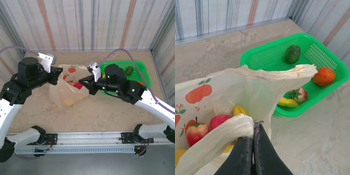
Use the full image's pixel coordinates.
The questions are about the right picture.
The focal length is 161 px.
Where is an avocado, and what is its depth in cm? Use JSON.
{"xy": [293, 54], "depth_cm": 64.0}
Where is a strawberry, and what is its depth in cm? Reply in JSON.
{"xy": [300, 95], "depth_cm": 54.1}
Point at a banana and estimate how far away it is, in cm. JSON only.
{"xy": [287, 102], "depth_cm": 53.3}
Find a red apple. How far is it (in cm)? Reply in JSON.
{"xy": [196, 132], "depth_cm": 40.1}
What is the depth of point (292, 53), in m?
0.641
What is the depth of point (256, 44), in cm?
72.1
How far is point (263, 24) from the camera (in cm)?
83.9
